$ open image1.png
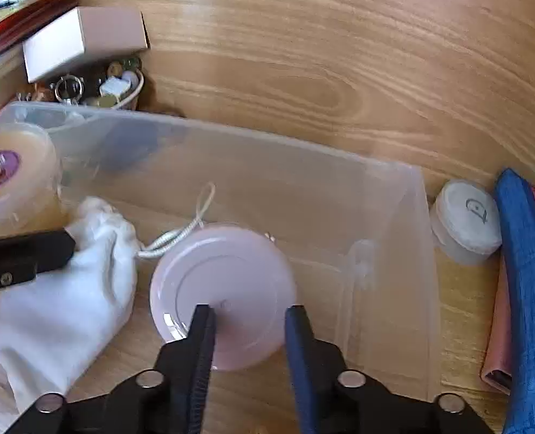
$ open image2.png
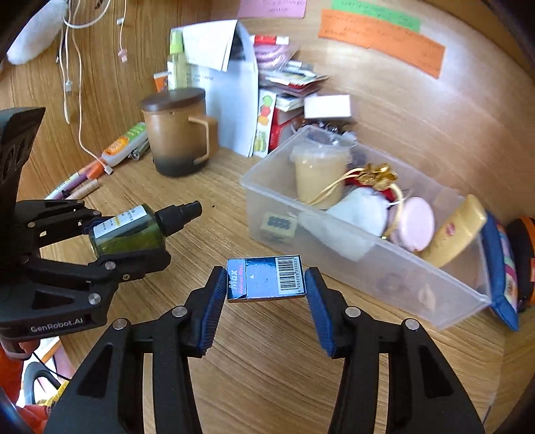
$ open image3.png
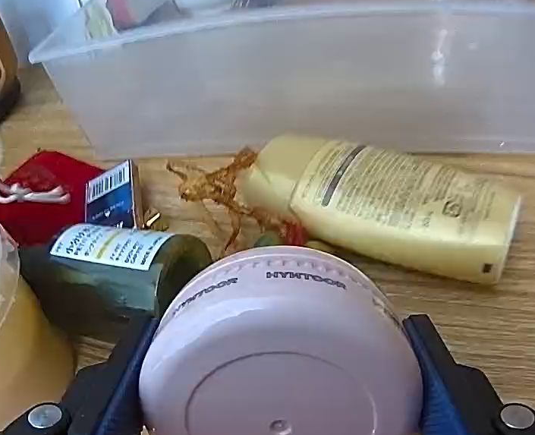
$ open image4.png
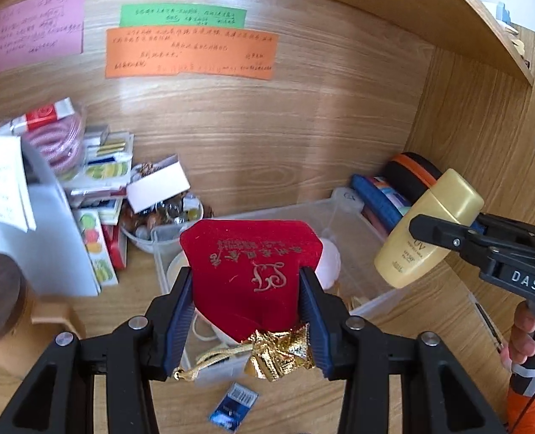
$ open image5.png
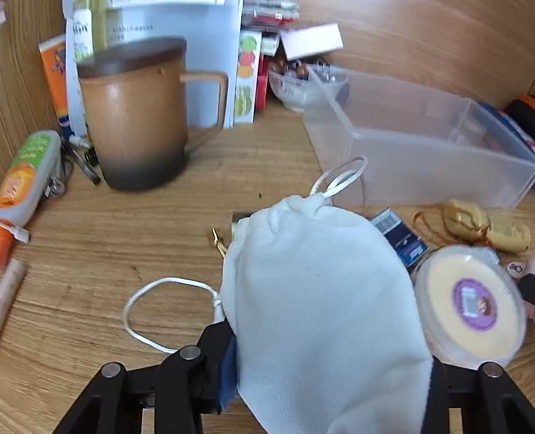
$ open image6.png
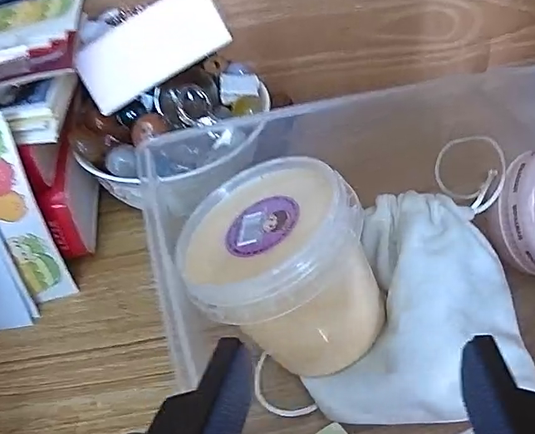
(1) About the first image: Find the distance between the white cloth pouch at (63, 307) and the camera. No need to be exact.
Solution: 12 centimetres
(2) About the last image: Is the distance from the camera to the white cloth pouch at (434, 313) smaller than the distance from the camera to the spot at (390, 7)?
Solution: yes
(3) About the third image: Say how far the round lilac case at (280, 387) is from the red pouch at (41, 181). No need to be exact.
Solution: 18 centimetres
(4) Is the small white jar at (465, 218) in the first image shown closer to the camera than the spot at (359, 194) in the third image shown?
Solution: no
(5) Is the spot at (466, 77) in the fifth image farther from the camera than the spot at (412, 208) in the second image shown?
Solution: yes
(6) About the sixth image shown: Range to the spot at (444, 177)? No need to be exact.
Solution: 28 centimetres
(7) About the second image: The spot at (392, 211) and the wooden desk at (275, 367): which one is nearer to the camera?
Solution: the wooden desk at (275, 367)
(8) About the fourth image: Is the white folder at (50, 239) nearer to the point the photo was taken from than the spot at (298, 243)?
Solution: no
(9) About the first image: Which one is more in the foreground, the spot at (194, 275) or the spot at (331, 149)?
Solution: the spot at (194, 275)
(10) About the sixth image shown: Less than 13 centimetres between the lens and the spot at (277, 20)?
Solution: no
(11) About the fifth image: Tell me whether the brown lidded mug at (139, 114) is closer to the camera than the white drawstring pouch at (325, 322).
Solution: no
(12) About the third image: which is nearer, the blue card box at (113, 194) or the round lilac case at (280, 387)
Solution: the round lilac case
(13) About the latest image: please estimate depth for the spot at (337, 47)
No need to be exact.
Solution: 32 centimetres
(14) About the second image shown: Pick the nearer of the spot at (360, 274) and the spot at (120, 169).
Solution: the spot at (360, 274)
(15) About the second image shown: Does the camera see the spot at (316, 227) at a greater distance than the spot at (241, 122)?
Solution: no
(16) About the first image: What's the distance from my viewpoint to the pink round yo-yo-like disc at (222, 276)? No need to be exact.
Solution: 13 centimetres
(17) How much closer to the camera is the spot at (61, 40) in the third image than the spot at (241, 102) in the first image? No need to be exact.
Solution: 4 centimetres
